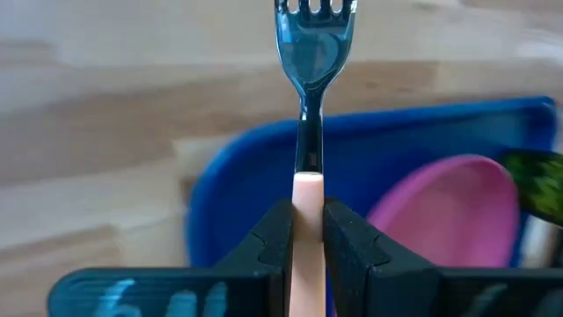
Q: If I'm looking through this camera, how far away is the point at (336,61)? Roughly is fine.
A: 4 inches or so.
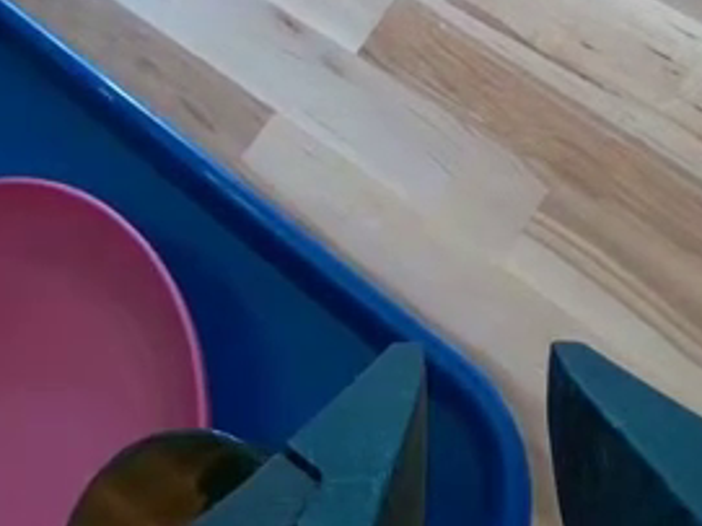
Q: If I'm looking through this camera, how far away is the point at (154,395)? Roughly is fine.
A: 16 inches or so.
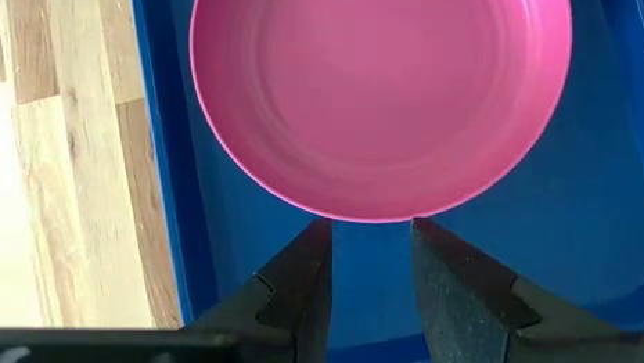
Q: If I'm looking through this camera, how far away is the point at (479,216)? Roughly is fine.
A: 13 inches or so.
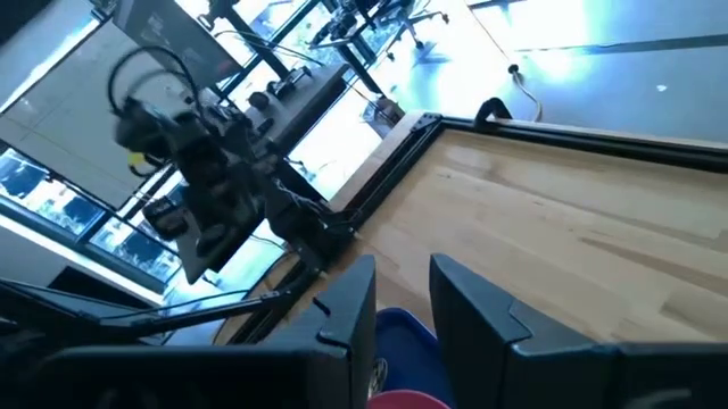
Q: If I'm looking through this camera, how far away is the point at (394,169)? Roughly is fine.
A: 33 inches or so.
